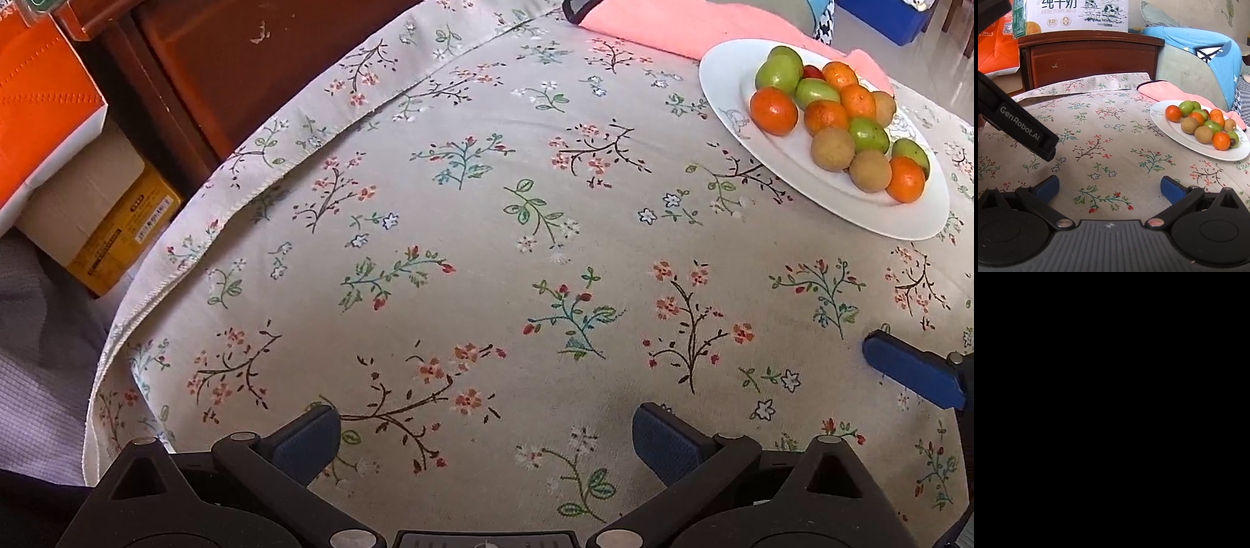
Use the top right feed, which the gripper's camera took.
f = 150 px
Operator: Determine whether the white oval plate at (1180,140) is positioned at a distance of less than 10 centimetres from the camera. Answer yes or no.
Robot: No
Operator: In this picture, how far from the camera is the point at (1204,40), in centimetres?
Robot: ~35.4 centimetres
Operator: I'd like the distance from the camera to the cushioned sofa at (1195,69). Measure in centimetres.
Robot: ~42.3 centimetres
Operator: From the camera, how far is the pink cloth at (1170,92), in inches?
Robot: ~14.5 inches
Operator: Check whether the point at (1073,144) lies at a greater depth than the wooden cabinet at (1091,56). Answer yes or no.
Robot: No
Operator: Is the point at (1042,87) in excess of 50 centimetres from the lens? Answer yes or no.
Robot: No
